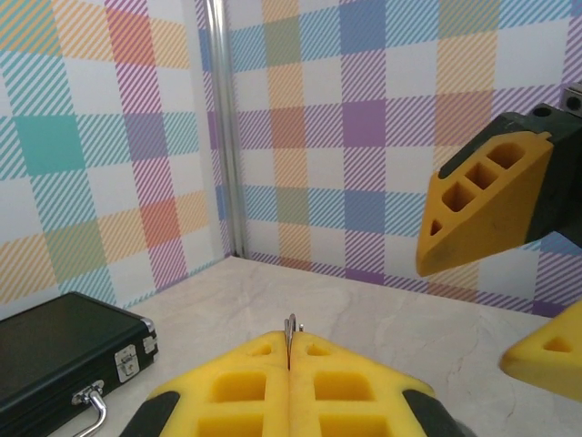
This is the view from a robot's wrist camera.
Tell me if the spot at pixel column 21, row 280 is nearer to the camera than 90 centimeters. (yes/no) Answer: yes
